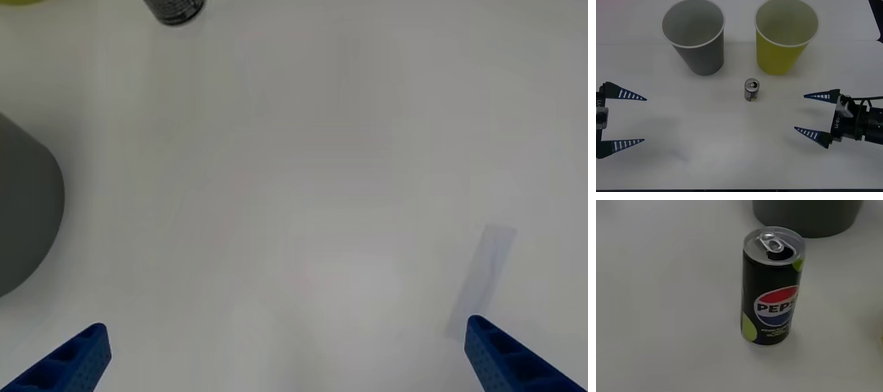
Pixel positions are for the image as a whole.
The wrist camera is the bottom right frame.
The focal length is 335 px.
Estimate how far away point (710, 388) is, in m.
0.300
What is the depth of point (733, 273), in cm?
41.0
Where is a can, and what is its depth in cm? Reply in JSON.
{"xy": [772, 288], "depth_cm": 27.5}
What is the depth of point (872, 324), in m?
0.355
